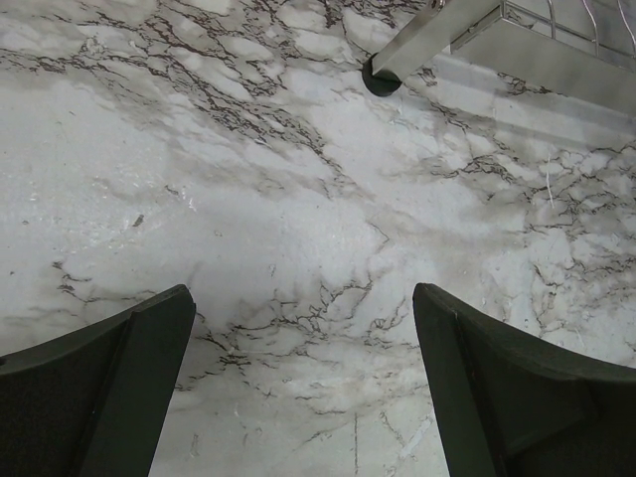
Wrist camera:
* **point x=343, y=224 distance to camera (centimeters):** 20.9
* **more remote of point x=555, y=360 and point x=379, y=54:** point x=379, y=54
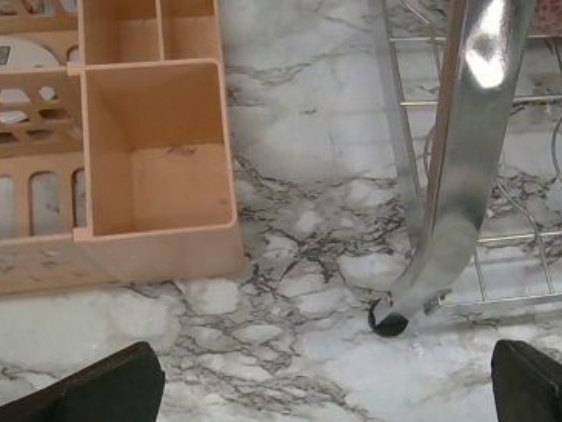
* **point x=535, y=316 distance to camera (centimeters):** 34.5
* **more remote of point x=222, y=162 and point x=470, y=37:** point x=222, y=162
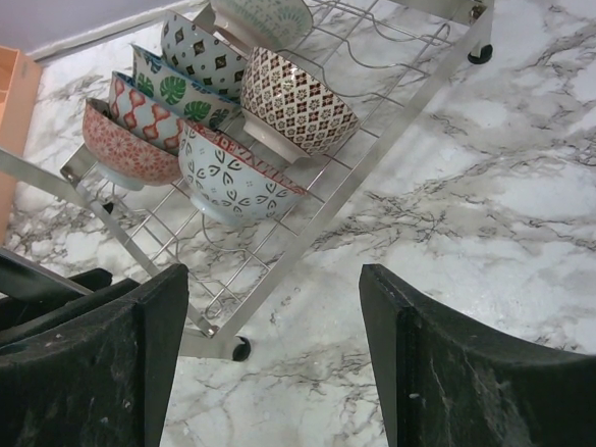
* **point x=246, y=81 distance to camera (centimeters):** 32.5
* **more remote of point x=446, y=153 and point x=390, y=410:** point x=446, y=153
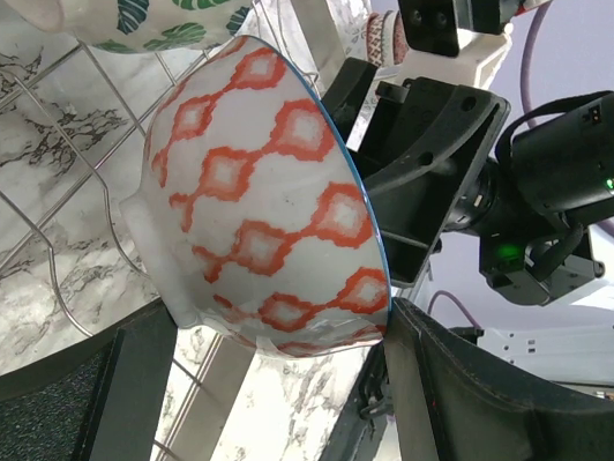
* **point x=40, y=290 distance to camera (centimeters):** 22.0
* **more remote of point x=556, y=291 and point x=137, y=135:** point x=556, y=291
